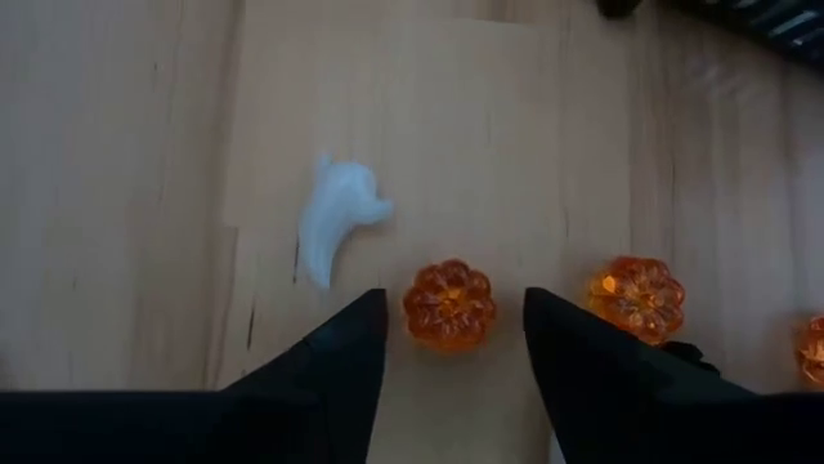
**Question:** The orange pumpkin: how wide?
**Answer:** Roughly 0.8 inches

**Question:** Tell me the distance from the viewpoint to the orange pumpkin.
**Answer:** Roughly 3.9 inches

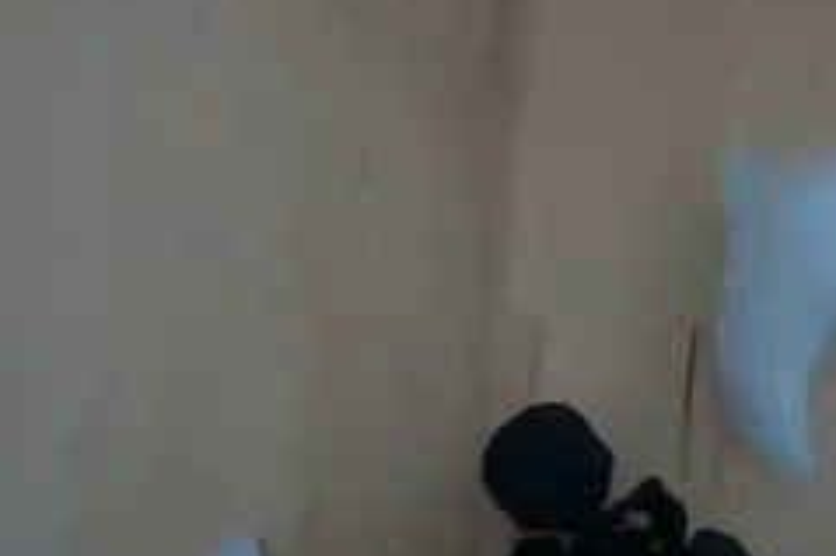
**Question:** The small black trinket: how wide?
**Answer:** Roughly 0.5 inches

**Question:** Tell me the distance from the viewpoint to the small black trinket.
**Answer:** Roughly 4.2 inches

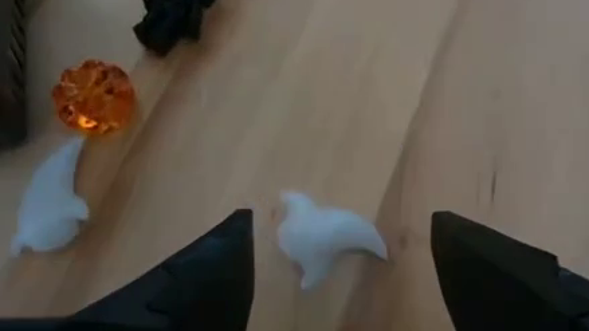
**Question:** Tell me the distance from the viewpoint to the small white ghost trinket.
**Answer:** Roughly 5.1 inches

